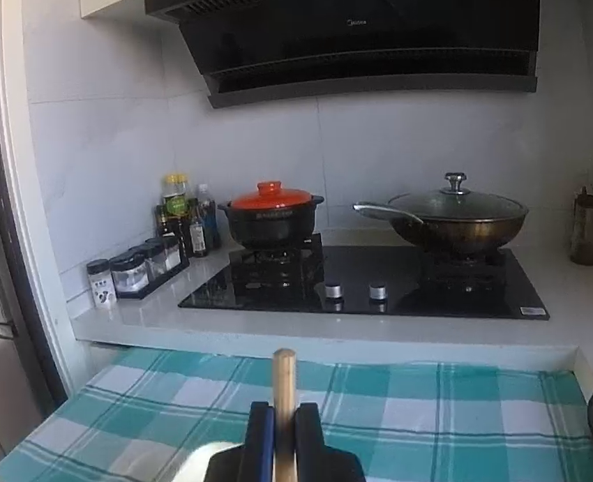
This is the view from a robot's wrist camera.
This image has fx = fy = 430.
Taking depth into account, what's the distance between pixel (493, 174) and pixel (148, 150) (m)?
About 0.98 m.
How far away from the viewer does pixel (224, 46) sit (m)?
I'd say 1.03 m.
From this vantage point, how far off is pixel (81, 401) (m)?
0.65 m or so.
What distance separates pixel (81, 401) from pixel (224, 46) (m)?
0.90 m
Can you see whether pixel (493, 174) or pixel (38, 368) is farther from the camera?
Pixel (493, 174) is further away.
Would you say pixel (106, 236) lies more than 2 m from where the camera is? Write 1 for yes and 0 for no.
0
